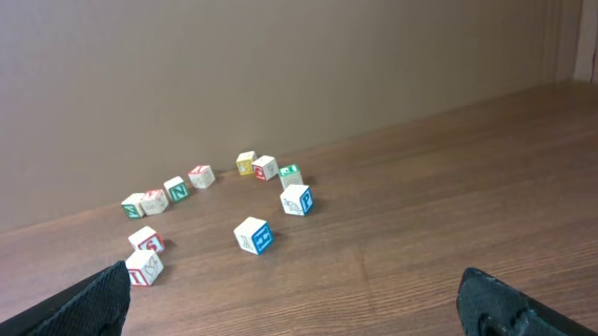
<question>Checking: how far is the spot at (500, 224) from my camera right now?</question>
<answer>349 millimetres</answer>
<question>Let me know the depth of the spot at (532, 7).</question>
<answer>563 millimetres</answer>
<question>Which is nearer in depth, the spot at (277, 80) or the spot at (565, 246)?</question>
<answer>the spot at (565, 246)</answer>
<question>How do the spot at (163, 135) and the spot at (76, 311) compare, which is closer to the camera?</question>
<answer>the spot at (76, 311)</answer>
<question>Compute the norm of the vector from the spot at (532, 7) to the spot at (277, 80).</question>
<answer>443 millimetres</answer>
